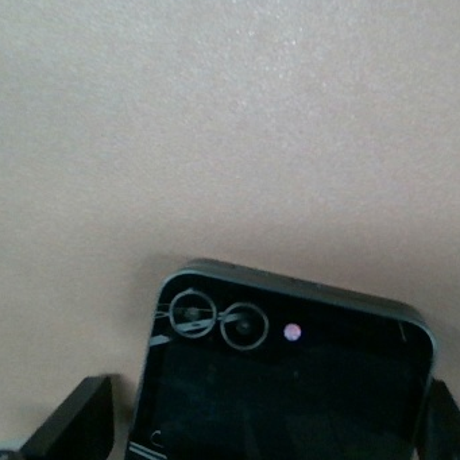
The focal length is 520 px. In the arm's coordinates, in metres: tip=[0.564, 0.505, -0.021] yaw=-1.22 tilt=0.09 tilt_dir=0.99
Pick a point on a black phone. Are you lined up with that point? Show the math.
Black phone: pixel (281, 417)
Where the gripper would land: (269, 393)
Error right in the image ≈ 0.007 m
Error up in the image ≈ 0.006 m (as if seen from straight overhead; perspective puts the point's pixel below the landing spot)
Image right, in the arm's axes = (cos(yaw), sin(yaw)) = (cos(-1.22), sin(-1.22)) = (0.344, -0.939)
Image up, in the arm's axes = (-sin(yaw), cos(yaw)) = (0.939, 0.344)
Move = error right × image right + error up × image up = 0.007 × (0.344, -0.939) + 0.006 × (0.939, 0.344) = (0.008, -0.005) m
Goal = tip + move = (0.564, 0.505) + (0.008, -0.005) = (0.572, 0.500) m
Length of the move = √(0.008² + (-0.005)²) = 0.009 m
Lined up (within 0.02 m)? 0.009 < 0.02, so yes
